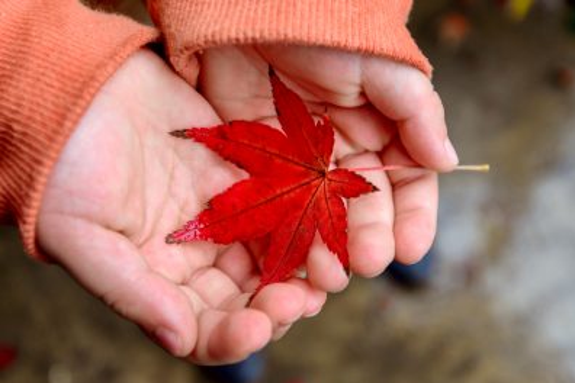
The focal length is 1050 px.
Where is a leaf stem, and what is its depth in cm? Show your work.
Location: (405, 167)
Edges: (350, 169), (488, 169)
Apparent span = 488 - 350 = 138 px
Real span ≈ 5.0 cm
Distance = focal length · real span / apparent span = 1050 · 5.0 / 138 = 38.0 cm
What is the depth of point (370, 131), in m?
0.39
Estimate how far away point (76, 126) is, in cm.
35.5
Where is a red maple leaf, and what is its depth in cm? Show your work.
Location: (278, 187)
Edges: (278, 77), (278, 280)
Apparent span = 280 - 77 = 203 px
Real span ≈ 7.0 cm
Distance = focal length · real span / apparent span = 1050 · 7.0 / 203 = 36.2 cm
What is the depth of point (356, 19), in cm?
37.4
